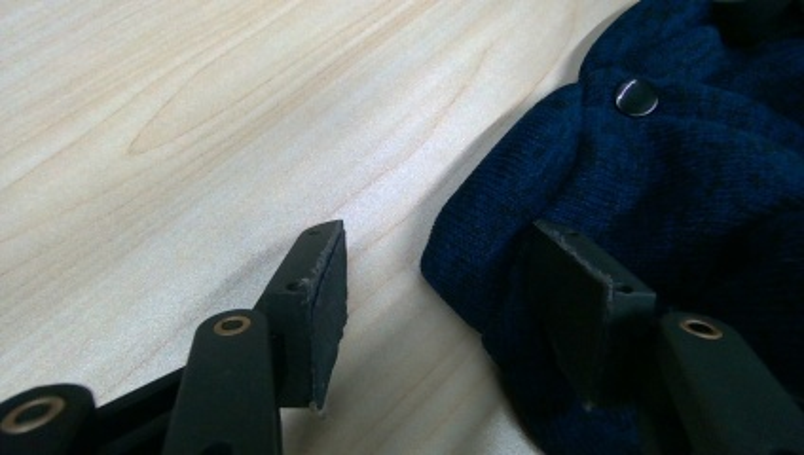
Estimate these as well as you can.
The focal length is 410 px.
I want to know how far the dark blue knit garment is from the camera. 4.3 in
